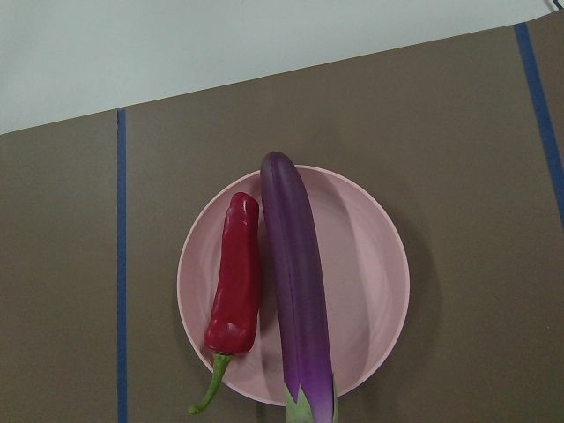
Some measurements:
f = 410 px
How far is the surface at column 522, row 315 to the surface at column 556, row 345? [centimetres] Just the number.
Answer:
3.2
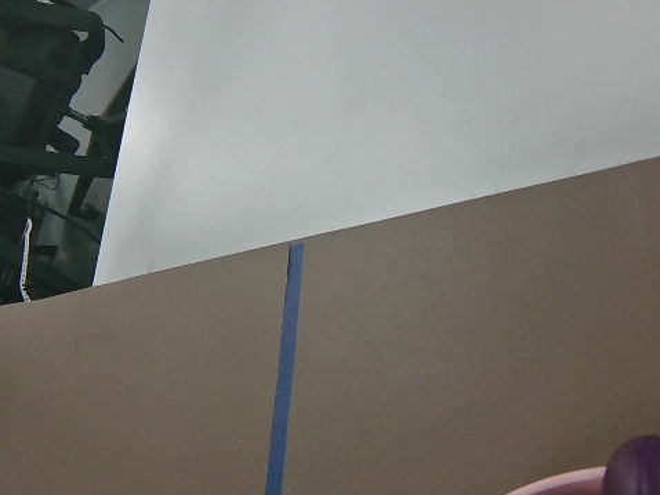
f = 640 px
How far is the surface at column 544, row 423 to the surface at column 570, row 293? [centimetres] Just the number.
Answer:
4.9
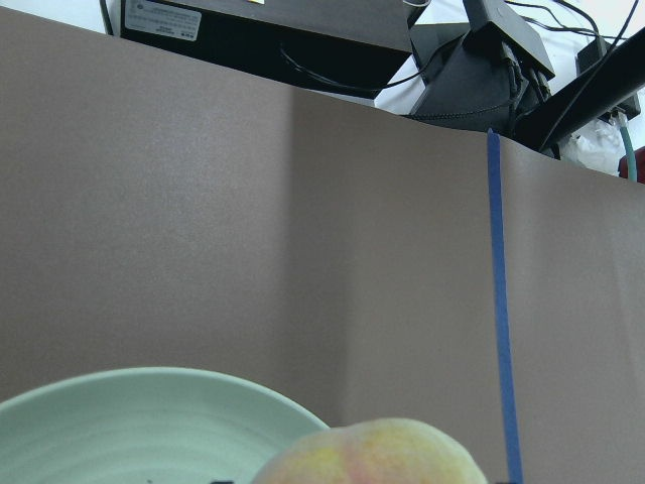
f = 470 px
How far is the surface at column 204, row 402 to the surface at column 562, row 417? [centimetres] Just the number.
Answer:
22.8
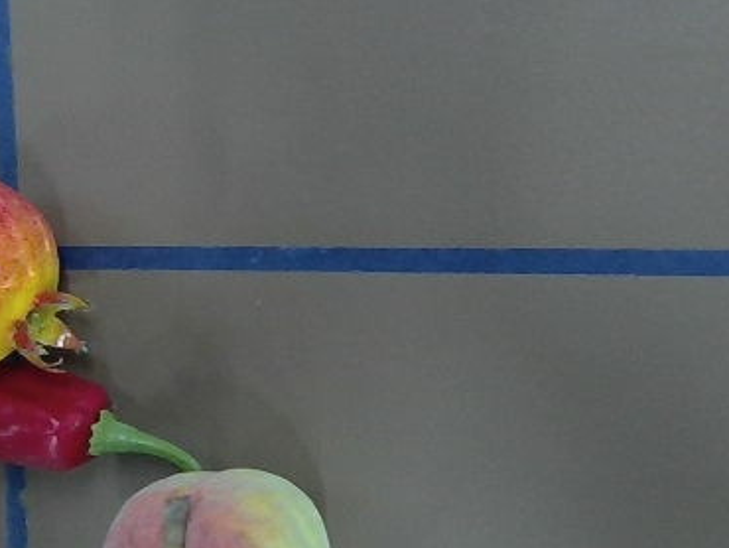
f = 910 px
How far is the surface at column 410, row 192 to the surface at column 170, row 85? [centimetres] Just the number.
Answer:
10.8
